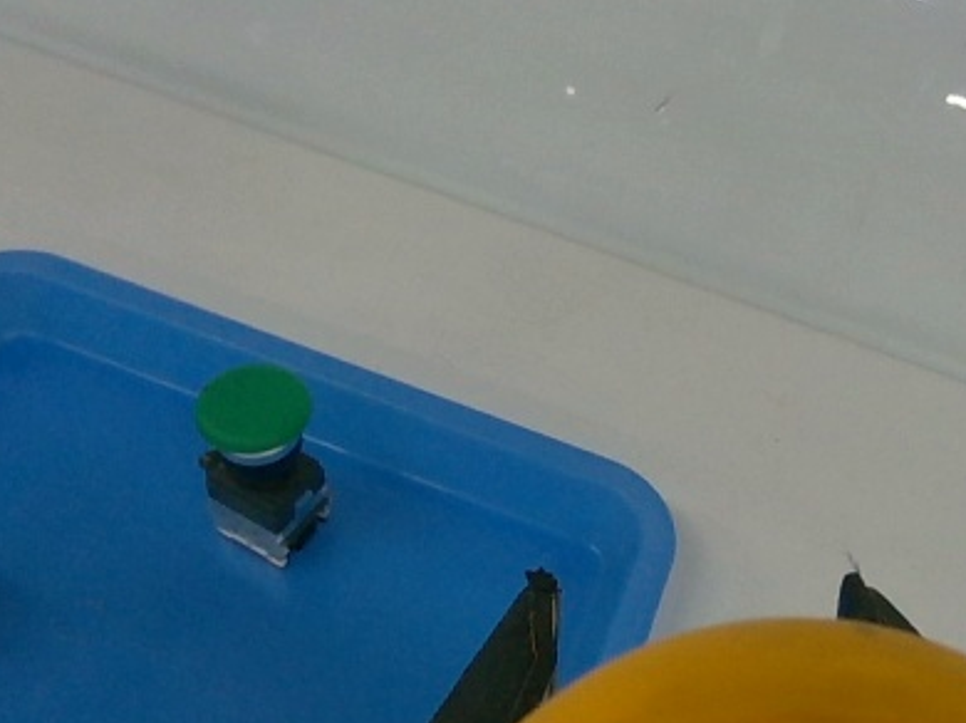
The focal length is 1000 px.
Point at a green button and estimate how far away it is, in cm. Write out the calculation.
Position in the image: (253, 409)
Edges: (196, 409), (310, 409)
Apparent size = 310 − 196 = 114 px
Physical size ≈ 3.6 cm
Distance from the camera = focal length × physical size / apparent size = 1000 × 3.6 / 114 = 31.6 cm
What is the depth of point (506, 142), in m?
0.544
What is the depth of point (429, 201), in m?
0.535
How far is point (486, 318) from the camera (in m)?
0.483
